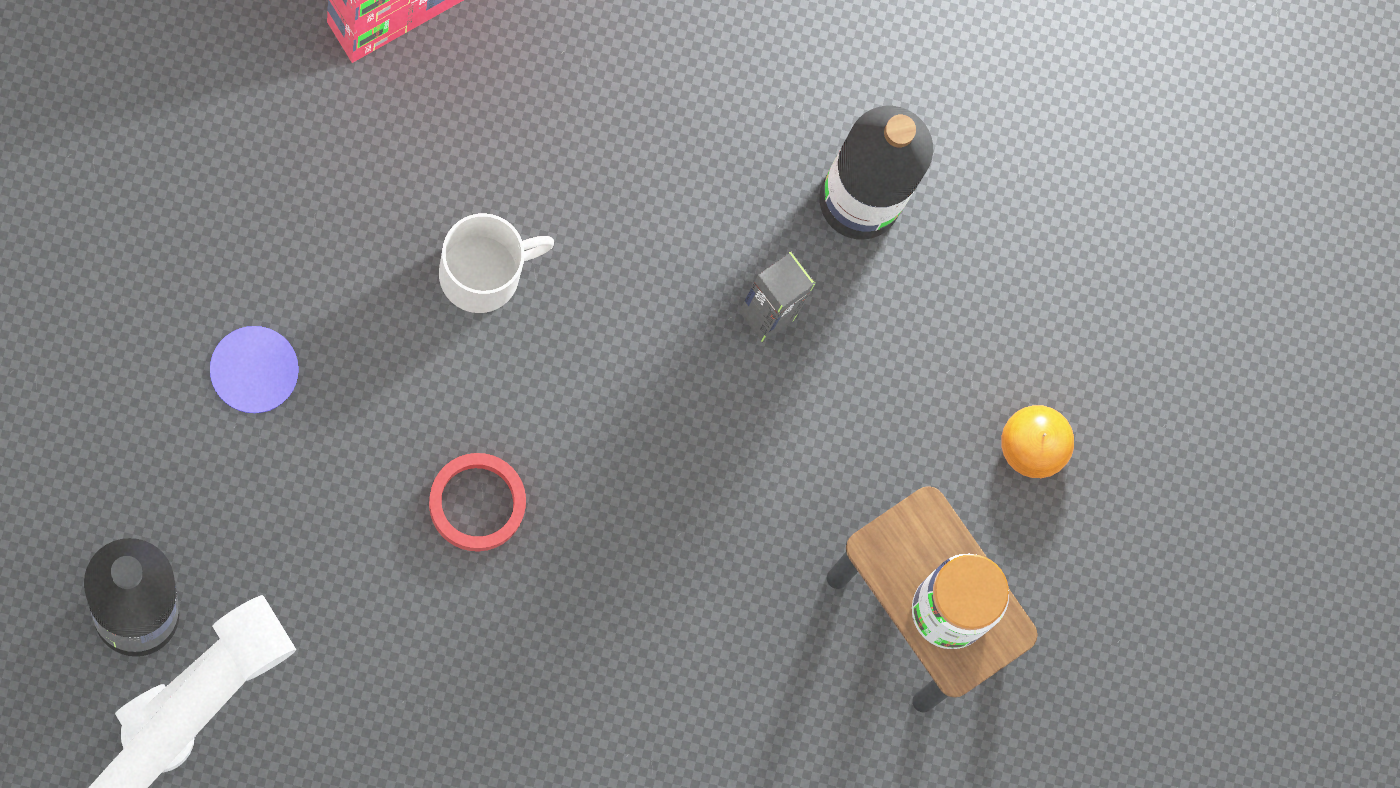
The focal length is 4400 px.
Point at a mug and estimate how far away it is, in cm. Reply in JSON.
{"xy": [485, 261], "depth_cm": 463.1}
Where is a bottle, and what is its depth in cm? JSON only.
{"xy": [876, 172], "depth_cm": 443.5}
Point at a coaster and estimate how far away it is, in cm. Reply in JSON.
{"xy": [254, 369], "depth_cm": 458.7}
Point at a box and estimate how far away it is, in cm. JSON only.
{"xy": [777, 296], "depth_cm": 446.6}
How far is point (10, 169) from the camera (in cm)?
460.5
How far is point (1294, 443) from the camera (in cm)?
468.3
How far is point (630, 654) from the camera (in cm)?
457.4
